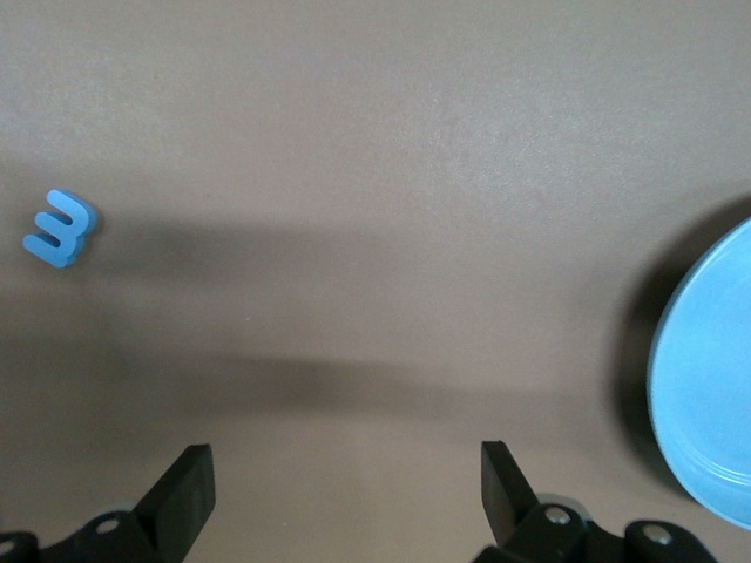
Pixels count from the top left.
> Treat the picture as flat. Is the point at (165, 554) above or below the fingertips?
below
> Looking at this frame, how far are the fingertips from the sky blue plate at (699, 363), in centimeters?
20.9 centimeters
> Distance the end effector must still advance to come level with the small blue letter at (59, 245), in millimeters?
82 millimeters
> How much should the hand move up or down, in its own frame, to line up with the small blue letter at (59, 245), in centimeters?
up 7.1 centimeters
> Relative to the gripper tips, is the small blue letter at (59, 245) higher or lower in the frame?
higher
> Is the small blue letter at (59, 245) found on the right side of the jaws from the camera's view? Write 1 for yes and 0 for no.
0
